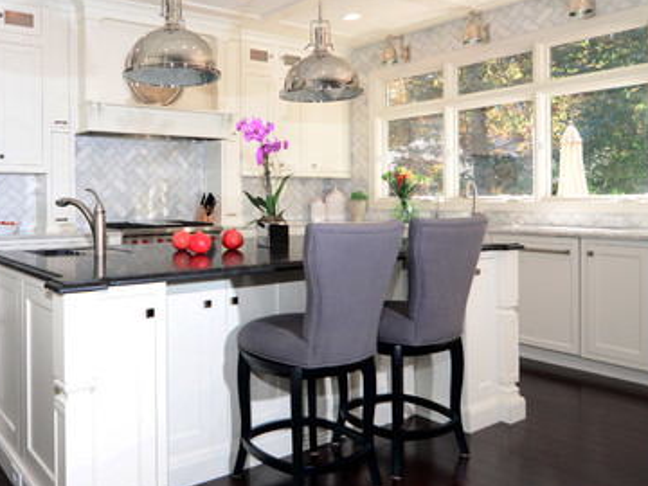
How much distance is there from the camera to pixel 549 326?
4578 mm

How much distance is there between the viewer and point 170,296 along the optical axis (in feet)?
7.85

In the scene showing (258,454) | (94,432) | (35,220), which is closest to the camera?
(94,432)

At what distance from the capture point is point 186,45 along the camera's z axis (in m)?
2.45

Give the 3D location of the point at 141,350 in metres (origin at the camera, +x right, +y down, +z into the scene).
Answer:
(-0.62, 0.36, 2.03)

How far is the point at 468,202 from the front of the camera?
5741 millimetres

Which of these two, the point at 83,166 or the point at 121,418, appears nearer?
the point at 121,418

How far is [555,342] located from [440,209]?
1.77 metres

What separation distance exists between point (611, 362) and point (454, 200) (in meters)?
2.05

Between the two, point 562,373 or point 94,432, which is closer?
point 94,432

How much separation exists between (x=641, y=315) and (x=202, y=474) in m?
2.96

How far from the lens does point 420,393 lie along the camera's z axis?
3.35m

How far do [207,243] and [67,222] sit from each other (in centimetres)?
247

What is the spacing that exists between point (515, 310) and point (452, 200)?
2613 mm

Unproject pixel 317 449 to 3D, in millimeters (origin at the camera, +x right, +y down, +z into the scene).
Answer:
(-44, 917, 2865)

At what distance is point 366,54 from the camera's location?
6485 mm

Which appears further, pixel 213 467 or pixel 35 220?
pixel 35 220

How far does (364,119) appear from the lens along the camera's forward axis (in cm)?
656

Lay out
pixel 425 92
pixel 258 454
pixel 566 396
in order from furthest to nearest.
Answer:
1. pixel 425 92
2. pixel 566 396
3. pixel 258 454

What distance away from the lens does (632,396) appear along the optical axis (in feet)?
12.9

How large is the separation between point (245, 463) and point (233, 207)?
3201mm

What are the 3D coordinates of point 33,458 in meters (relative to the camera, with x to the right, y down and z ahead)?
(-1.08, 0.80, 2.22)

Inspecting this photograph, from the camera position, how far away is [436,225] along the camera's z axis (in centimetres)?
258
